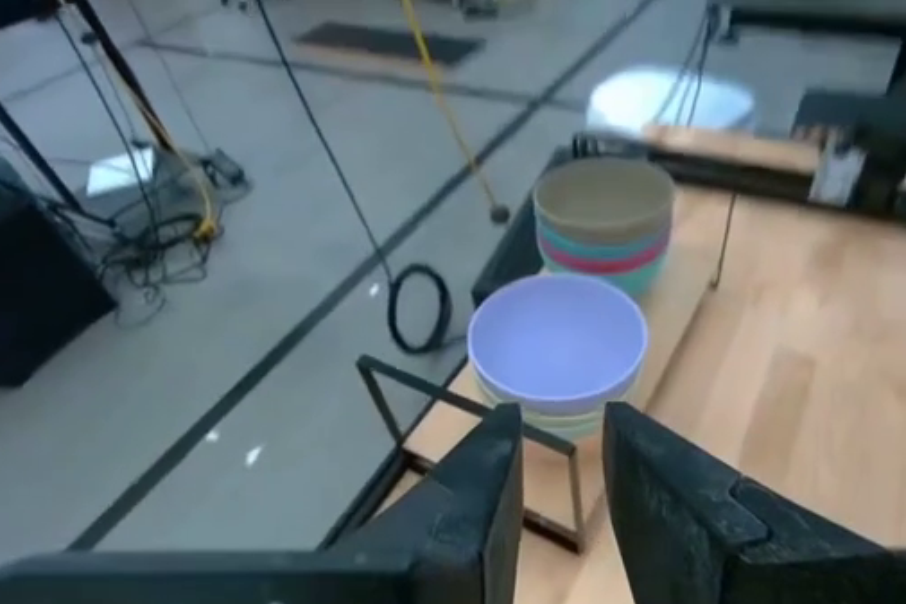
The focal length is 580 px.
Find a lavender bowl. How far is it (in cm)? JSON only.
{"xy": [560, 343], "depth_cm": 50.0}
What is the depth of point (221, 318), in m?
2.087
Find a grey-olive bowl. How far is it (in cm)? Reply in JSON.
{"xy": [605, 196], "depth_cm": 65.4}
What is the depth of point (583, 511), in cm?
51.7
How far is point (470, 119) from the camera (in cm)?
287.7
